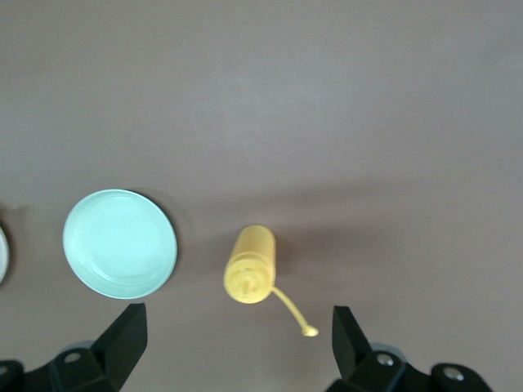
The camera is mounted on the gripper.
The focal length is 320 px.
Before I do anything, I need to know how wide the plate at pixel (120, 249) is.
(1) 115 millimetres
(2) 200 millimetres
2
From this vantage point, how far off is the yellow squeeze bottle at pixel (249, 277)?
(1) 389 millimetres
(2) 86 millimetres
(3) 825 millimetres
(4) 183 millimetres
1
Estimate the camera's range to the plate at pixel (120, 249).
(1) 284 millimetres
(2) 2271 millimetres
(3) 1136 millimetres
(4) 568 millimetres
4
Distance from the plate at pixel (120, 249) to the yellow squeeze bottle at pixel (249, 277)?
(1) 446 millimetres
(2) 202 millimetres
(3) 300 millimetres
(4) 663 millimetres
3
